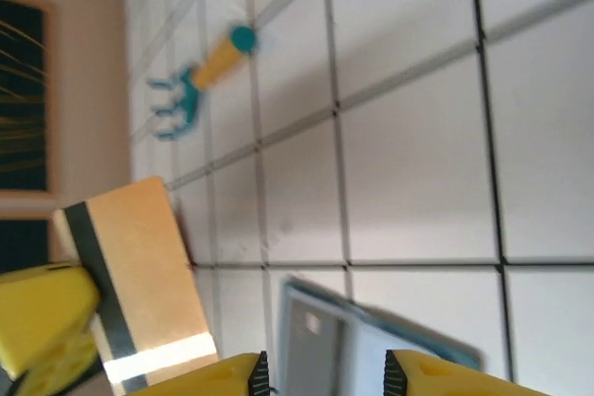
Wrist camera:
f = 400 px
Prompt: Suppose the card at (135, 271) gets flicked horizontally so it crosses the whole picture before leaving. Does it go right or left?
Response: right

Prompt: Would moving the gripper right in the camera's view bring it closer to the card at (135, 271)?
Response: no

